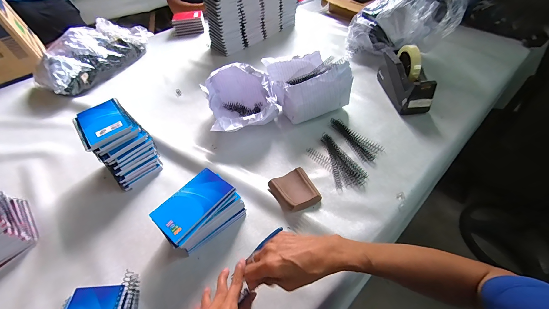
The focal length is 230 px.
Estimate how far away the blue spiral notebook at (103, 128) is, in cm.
49.2
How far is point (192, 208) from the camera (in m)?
0.413
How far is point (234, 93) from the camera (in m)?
0.565
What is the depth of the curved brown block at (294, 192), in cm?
49.3
